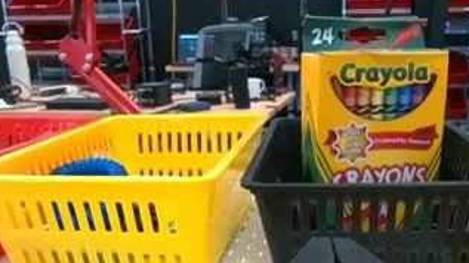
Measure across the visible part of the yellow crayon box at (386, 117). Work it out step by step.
Actual span ~ 7.4 cm
Opposite edges: (302, 117), (443, 117)
Span in the image = 443 - 302 = 141 px
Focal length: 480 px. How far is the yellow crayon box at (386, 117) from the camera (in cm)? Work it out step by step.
Distance from the camera = focal length * actual span / span in the image = 480 * 7.4 / 141 = 25.2 cm
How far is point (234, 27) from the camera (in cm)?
278.9
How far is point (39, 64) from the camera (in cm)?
347.8
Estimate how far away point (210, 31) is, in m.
2.760
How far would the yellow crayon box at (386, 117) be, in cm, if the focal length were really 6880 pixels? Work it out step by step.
Distance from the camera = focal length * actual span / span in the image = 6880 * 7.4 / 141 = 361.1 cm
